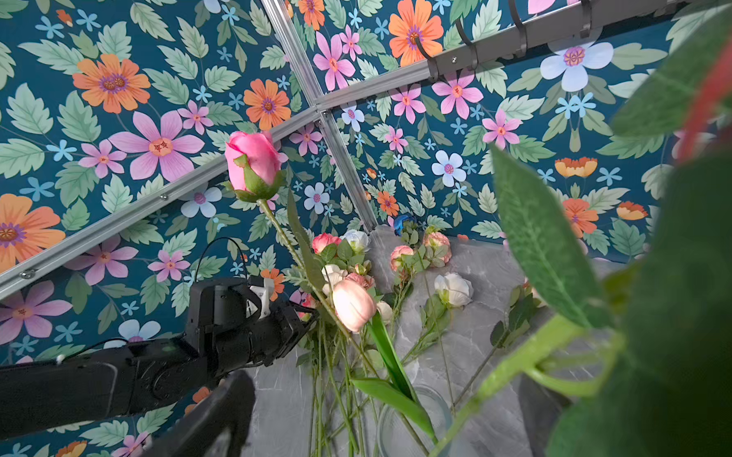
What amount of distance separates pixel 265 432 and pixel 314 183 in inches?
22.62

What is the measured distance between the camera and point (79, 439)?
554 millimetres

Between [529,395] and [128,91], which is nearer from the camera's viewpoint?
[529,395]

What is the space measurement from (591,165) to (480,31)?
272 mm

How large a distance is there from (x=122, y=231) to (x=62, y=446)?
380 millimetres

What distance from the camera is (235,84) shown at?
66.1 centimetres

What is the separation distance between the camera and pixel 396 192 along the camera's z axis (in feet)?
2.636

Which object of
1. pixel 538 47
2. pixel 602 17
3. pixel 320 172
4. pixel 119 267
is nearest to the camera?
pixel 602 17

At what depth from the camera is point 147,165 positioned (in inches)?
22.38

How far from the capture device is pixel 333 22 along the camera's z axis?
2.001ft

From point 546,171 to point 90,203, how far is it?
0.831m

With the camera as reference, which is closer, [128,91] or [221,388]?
[221,388]

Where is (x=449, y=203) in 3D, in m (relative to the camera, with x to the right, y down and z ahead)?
(0.214, -0.060, 0.689)

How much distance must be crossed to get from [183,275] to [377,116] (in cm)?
56.7

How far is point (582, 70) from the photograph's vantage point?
38.1cm

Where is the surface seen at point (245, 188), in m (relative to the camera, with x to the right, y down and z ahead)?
(-0.103, -0.033, 0.243)

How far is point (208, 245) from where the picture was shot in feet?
2.133

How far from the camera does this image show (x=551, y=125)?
447mm

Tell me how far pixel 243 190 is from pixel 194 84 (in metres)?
0.514

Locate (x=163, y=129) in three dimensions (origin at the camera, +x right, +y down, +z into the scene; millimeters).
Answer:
(-410, -188, 579)

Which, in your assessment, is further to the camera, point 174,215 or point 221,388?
point 174,215

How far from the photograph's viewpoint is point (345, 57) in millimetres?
641

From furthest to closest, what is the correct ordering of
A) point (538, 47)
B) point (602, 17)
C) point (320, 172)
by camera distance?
point (320, 172) > point (538, 47) > point (602, 17)
